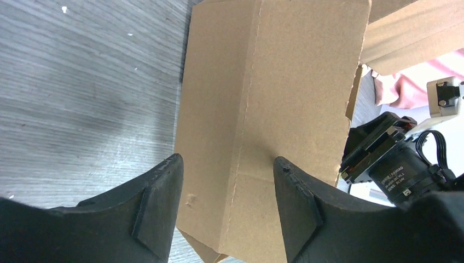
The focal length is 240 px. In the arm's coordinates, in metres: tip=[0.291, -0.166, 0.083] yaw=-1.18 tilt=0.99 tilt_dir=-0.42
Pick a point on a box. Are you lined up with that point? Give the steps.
Box: pixel (274, 53)
Where the gripper would land if lowered vertically: (194, 149)
Offset right in the image ≈ 0.028 m
Offset up in the image ≈ 0.065 m
Image right, in the arm's axes = (cos(yaw), sin(yaw)) = (cos(-1.18), sin(-1.18)) = (0.381, -0.925)
Image up, in the arm's axes = (-sin(yaw), cos(yaw)) = (0.925, 0.381)
Move = offset right × image right + offset up × image up = 0.028 × (0.381, -0.925) + 0.065 × (0.925, 0.381) = (0.071, -0.001) m
Goal = tip + move = (0.291, -0.166) + (0.071, -0.001) = (0.362, -0.167) m
Distance to move = √(0.071² + (-0.001)²) = 0.071 m
Lined up (within 0.02 m)? 0.071 ≥ 0.02, so no
